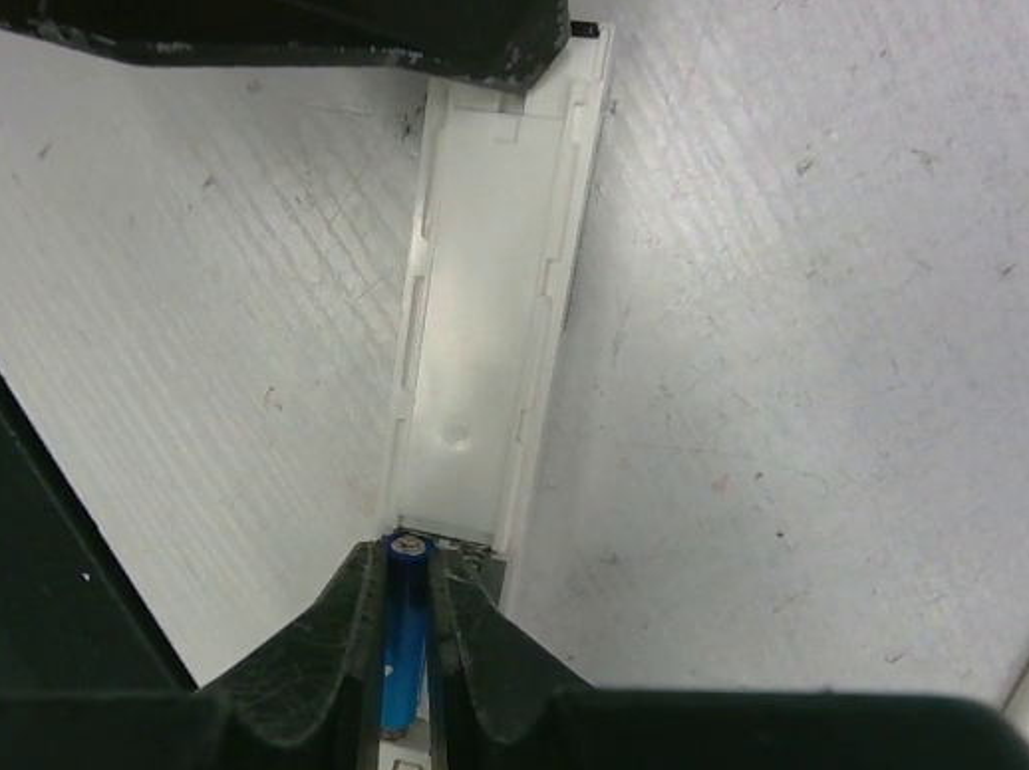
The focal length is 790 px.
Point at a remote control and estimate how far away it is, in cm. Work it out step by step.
Location: (477, 334)
Endpoints: (387, 469), (532, 492)
Apparent size = √((532 - 387)² + (492 - 469)²) = 147 px
True size ≈ 3.0 cm
Depth = focal length × true size / apparent size = 790 × 3.0 / 147 = 16.1 cm
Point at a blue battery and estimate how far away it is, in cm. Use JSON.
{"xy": [406, 640], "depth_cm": 14.4}
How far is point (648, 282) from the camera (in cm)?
15.1
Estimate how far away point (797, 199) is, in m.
0.142
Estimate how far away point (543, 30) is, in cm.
11.5
